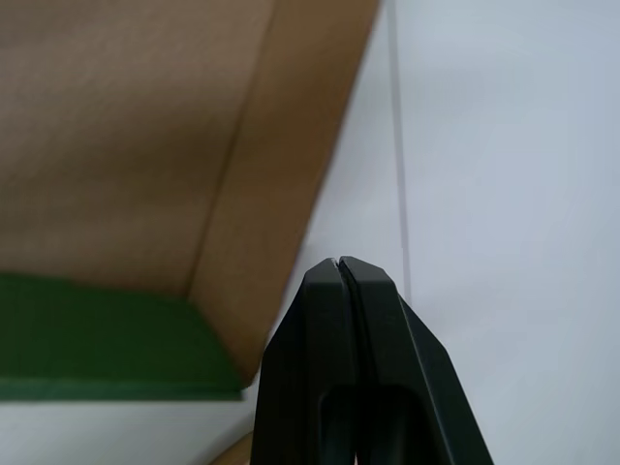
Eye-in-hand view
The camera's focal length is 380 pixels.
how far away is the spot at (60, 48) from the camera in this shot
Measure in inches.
3.7
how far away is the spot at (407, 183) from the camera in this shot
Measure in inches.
6.3
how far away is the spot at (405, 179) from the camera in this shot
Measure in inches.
6.3
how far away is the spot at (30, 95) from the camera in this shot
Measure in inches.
3.6
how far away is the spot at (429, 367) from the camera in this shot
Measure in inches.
2.5
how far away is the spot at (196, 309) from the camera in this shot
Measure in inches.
4.3
